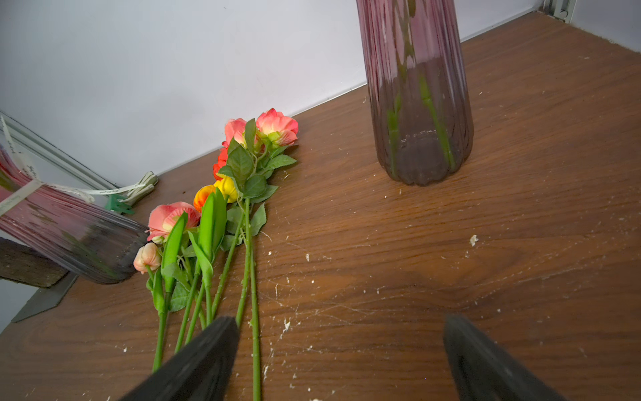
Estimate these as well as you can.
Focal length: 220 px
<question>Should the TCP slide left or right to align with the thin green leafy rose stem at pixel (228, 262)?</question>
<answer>The answer is left.</answer>
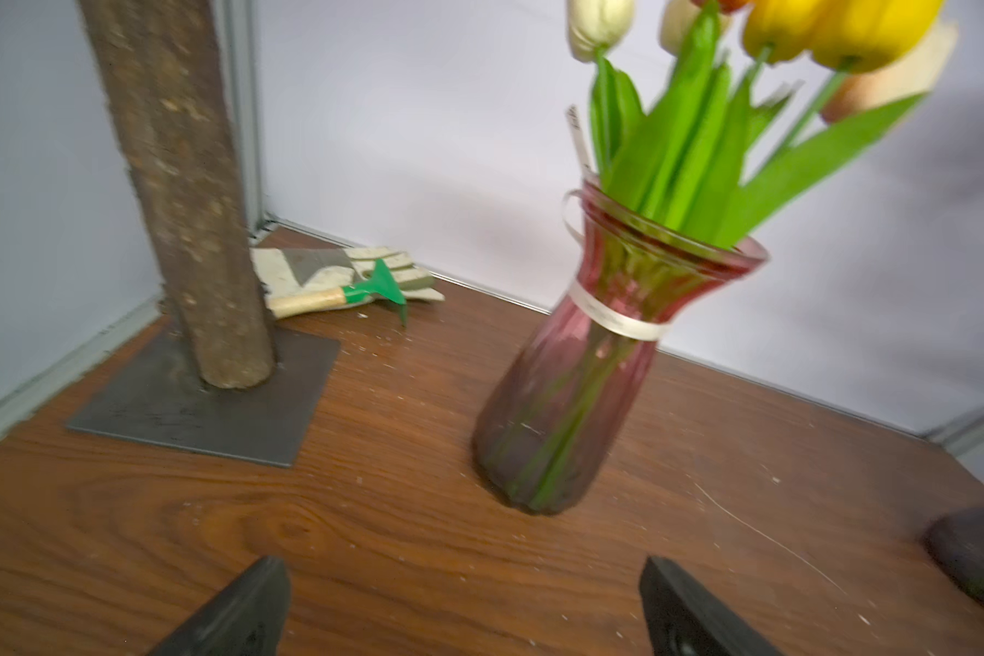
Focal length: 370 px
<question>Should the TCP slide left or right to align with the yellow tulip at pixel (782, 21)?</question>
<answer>The answer is right.</answer>
